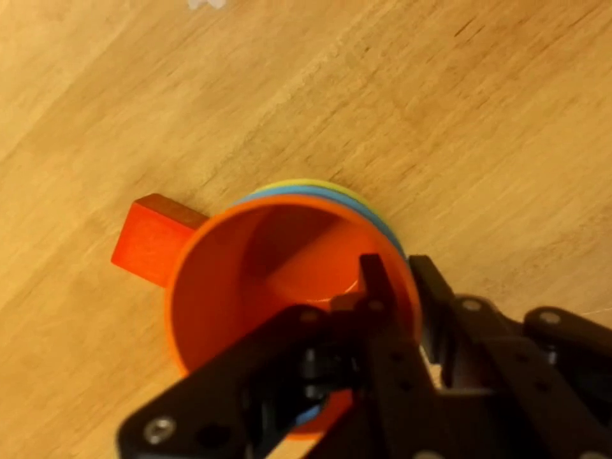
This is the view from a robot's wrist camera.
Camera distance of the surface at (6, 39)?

Depth: 252 millimetres.

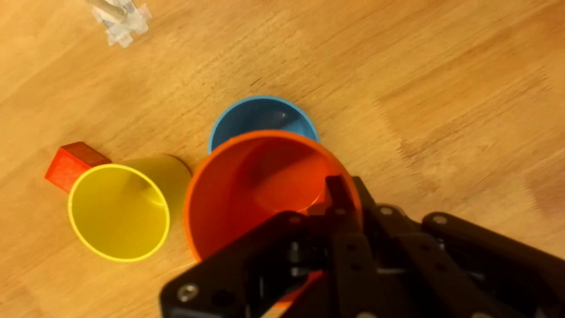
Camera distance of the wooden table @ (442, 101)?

Depth: 284 millimetres.

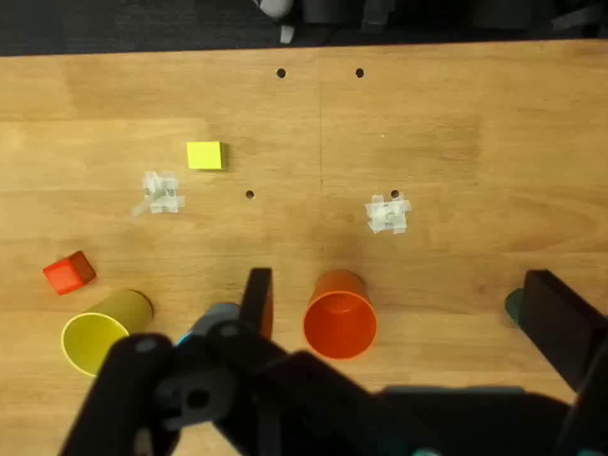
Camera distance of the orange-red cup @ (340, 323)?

Depth: 537 millimetres.

